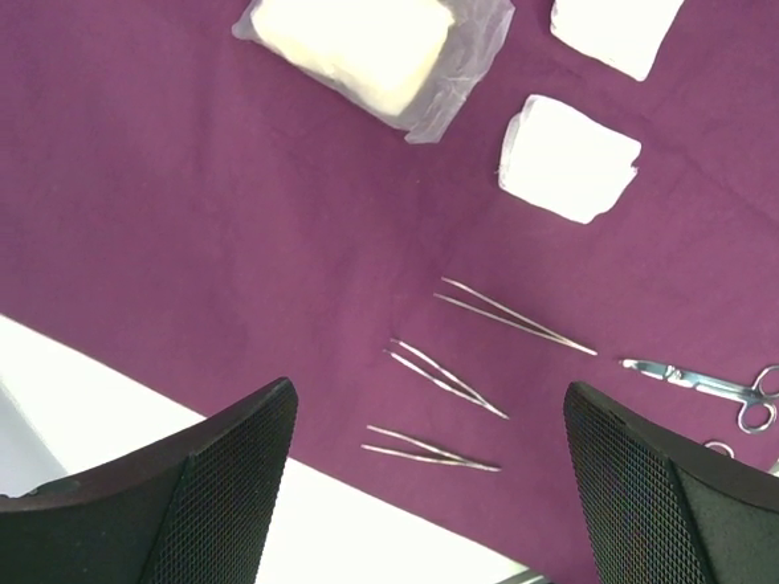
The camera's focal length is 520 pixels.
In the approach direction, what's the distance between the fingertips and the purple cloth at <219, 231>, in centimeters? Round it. Roughly 16 centimeters
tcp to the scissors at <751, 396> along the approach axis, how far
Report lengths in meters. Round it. Roughly 0.12 meters
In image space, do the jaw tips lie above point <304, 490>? Yes
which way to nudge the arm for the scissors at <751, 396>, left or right Right
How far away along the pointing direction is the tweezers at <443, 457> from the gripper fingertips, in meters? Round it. Roughly 0.09 meters
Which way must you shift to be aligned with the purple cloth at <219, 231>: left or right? Left
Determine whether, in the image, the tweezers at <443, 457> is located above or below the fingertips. Below
